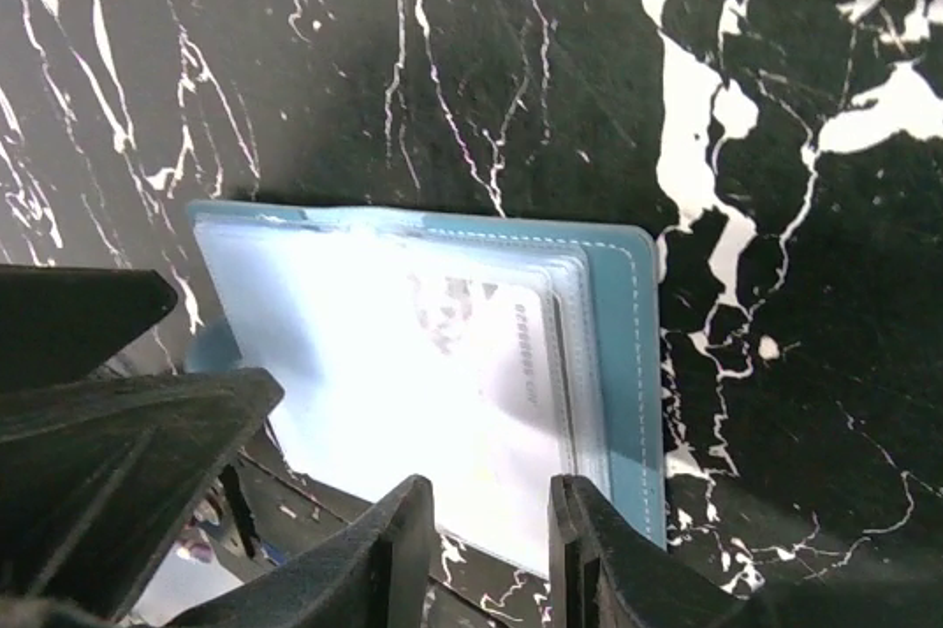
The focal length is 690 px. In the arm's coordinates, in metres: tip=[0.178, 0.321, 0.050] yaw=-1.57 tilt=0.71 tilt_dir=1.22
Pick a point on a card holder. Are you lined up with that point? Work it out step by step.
Card holder: at (468, 350)
Going straight down, the gripper lands at: (556, 431)
Error right in the picture ≈ -0.025 m
Error up in the picture ≈ 0.013 m
Picture right, in the arm's axes = (cos(yaw), sin(yaw)) = (cos(-1.57), sin(-1.57)) = (0.001, -1.000)
Picture up, in the arm's axes = (-sin(yaw), cos(yaw)) = (1.000, 0.001)
Move = error right * picture right + error up * picture up = -0.025 * (0.001, -1.000) + 0.013 * (1.000, 0.001) = (0.013, 0.025) m
New position = tip + move = (0.178, 0.321) + (0.013, 0.025) = (0.191, 0.346) m
Length of the move = sqrt(0.013^2 + 0.025^2) = 0.028 m
Lined up (within 0.02 m)? 0.028 >= 0.02, so no
